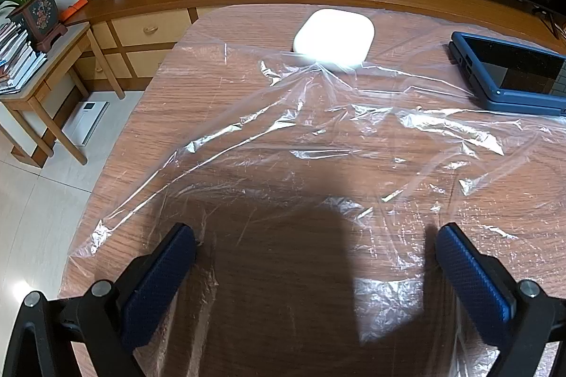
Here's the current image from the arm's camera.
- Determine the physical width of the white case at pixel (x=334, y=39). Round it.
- 0.04 metres
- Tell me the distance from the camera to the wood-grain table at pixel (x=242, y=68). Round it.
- 0.17 metres
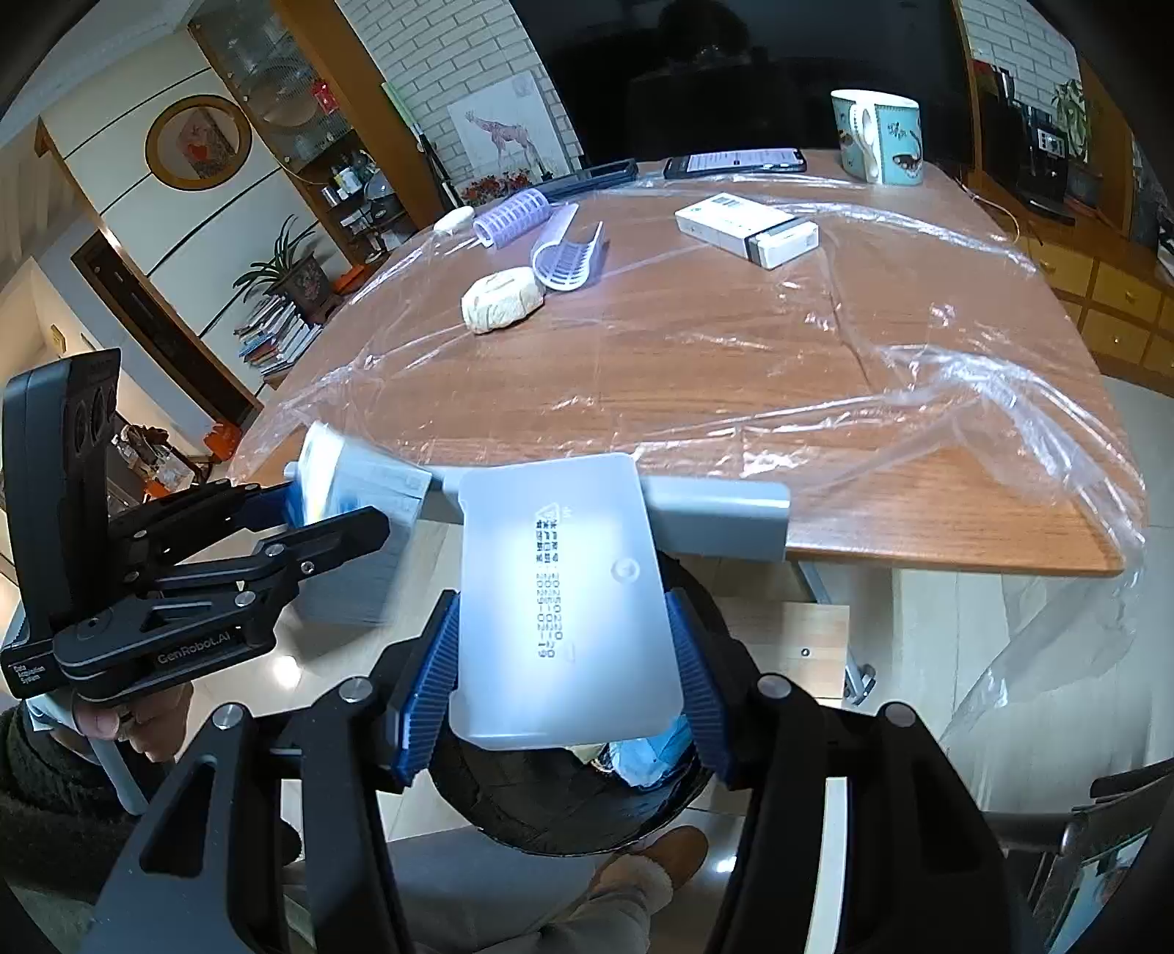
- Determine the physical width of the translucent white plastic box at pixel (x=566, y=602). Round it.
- 0.05 metres
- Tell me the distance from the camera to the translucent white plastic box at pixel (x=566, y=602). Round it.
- 0.11 metres
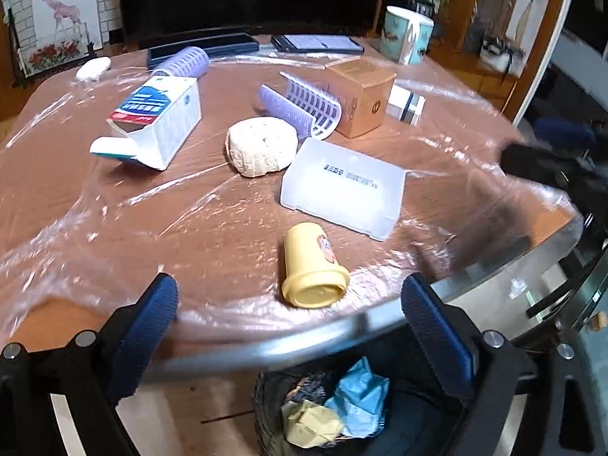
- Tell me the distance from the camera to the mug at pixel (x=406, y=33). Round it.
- 0.39 metres
